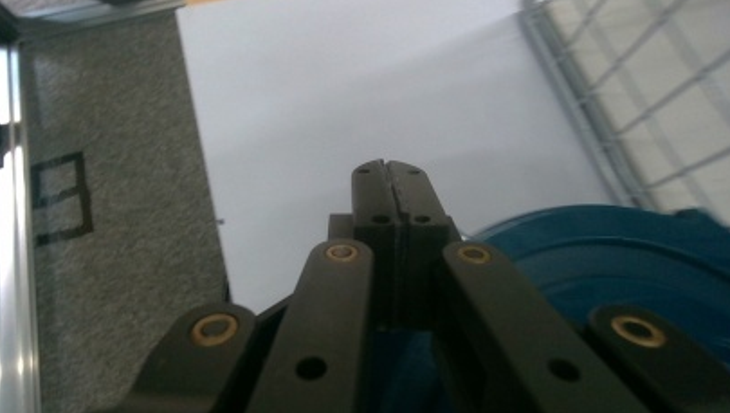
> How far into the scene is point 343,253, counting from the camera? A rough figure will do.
About 3 inches from the camera.
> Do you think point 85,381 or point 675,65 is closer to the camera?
It's point 675,65.
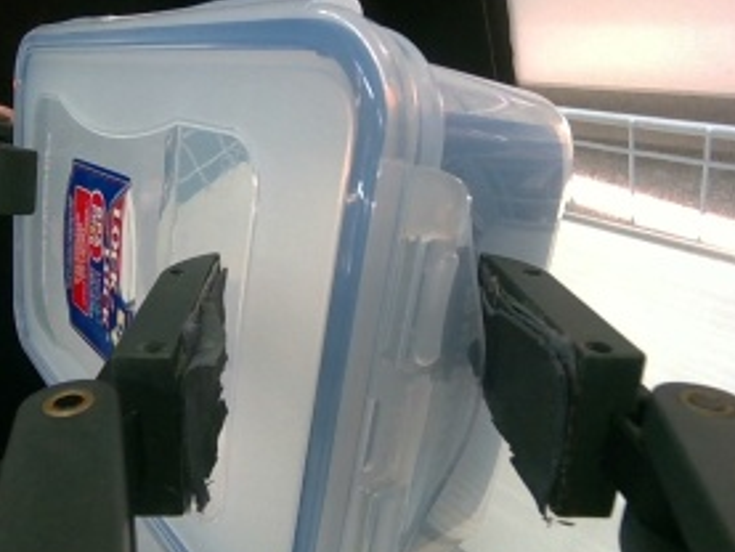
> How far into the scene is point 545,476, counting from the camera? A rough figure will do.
About 3 inches from the camera.
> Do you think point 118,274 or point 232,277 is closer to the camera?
It's point 232,277.
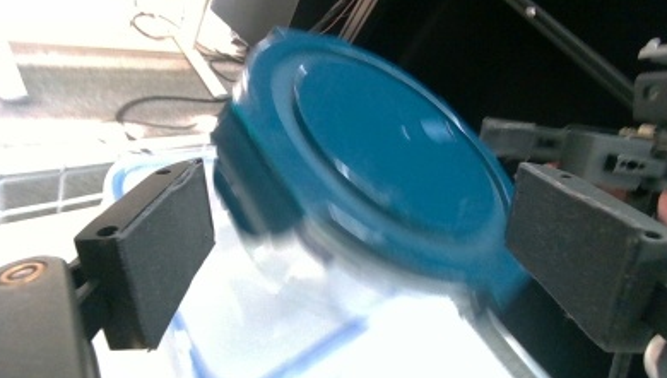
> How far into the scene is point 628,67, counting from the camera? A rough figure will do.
About 39 inches from the camera.
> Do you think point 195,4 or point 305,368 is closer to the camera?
It's point 305,368.
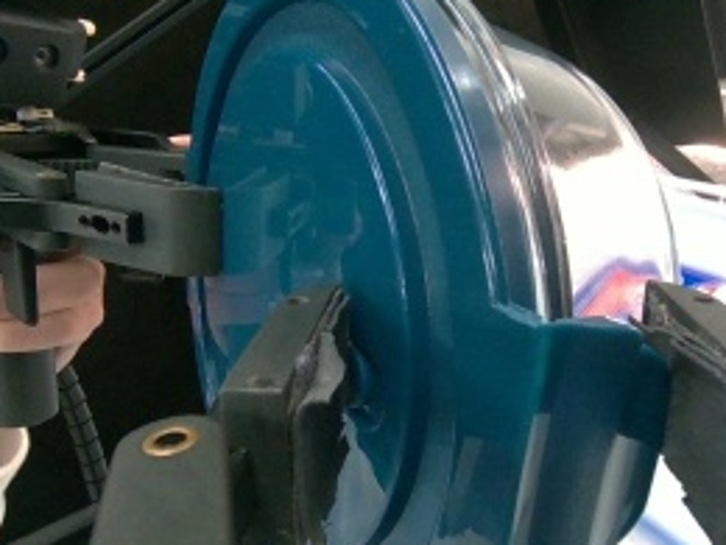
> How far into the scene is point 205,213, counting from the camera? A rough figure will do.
About 7 inches from the camera.
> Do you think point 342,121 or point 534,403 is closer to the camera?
It's point 534,403.
